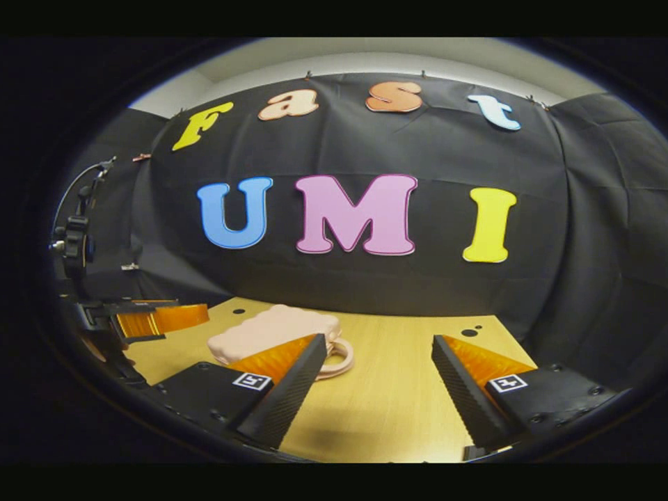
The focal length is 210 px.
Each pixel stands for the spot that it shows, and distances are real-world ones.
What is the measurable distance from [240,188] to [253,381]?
75.7 cm

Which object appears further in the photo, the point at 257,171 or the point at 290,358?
the point at 257,171

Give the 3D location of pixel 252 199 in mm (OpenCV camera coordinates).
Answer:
(-296, -205, 676)

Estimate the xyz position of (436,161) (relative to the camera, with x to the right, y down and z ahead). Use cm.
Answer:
(28.1, -30.6, 50.9)

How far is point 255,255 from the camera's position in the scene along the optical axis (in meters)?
0.745

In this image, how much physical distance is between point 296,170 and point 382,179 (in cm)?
27.3

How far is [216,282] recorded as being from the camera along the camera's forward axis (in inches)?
32.79

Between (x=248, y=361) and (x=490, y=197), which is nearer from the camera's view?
(x=248, y=361)

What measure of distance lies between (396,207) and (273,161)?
44.7 centimetres

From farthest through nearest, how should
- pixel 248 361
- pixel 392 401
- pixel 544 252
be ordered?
pixel 544 252 → pixel 392 401 → pixel 248 361

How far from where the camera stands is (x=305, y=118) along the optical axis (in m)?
0.563

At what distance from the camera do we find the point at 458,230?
55.1 centimetres

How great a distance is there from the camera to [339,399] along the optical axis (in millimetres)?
335

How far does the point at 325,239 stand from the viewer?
2.157 ft

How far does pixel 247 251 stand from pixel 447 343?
759 millimetres

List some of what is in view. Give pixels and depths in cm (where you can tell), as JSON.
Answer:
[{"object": "wooden tabletop", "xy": [390, 397], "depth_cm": 33.0}, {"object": "closed pink suitcase", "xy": [272, 332]}]

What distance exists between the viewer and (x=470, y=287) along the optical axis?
1.948ft

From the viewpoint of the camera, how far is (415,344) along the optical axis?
0.523 metres
